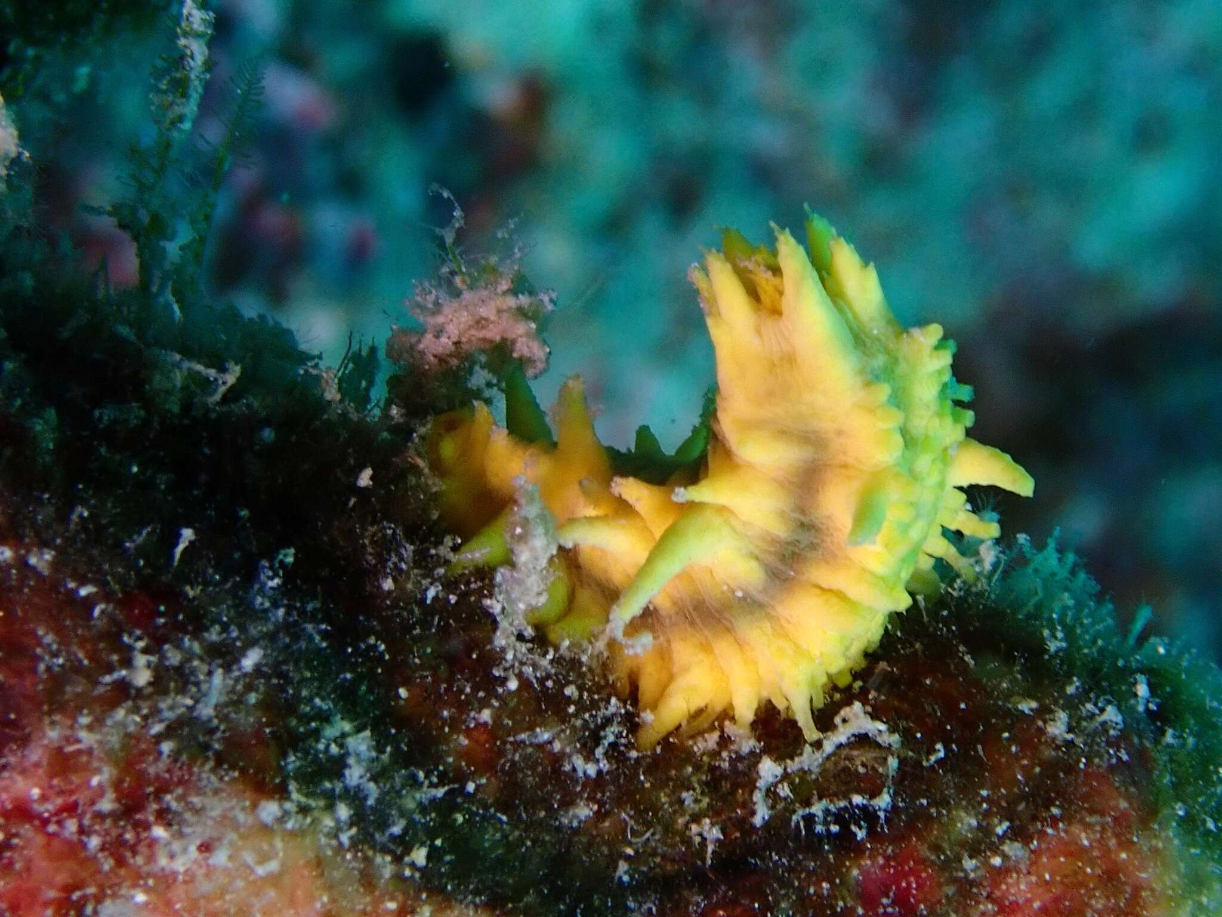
**Question:** Looking at this photo, is the spot at (x=480, y=310) or the spot at (x=89, y=507) farther from where the picture was taken?
**Answer:** the spot at (x=480, y=310)

**Question:** Checking: how far is the yellow sea cucumber at (x=747, y=498) from my camera right now? A rough figure will do.
**Answer:** roughly 5 cm

**Question:** please estimate depth for the spot at (x=115, y=336)
A rough figure will do.
**Answer:** roughly 5 cm

**Question:** What is the depth value of the spot at (x=505, y=703)? A rough figure will do.
**Answer:** roughly 5 cm

**Question:** Find the distance between the spot at (x=115, y=336) and the spot at (x=89, y=507). A rough figure will do.
**Answer:** roughly 1 cm

